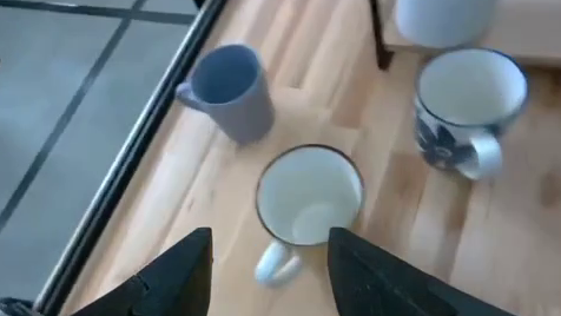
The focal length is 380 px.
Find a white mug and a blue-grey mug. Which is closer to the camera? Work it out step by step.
White mug: pixel (443, 11), depth ≈ 37.2 cm
Blue-grey mug: pixel (226, 91), depth ≈ 48.5 cm
Compare the depths: 37.2 < 48.5
Answer: white mug
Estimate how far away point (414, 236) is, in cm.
39.2
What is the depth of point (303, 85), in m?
0.518
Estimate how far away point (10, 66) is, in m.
2.354
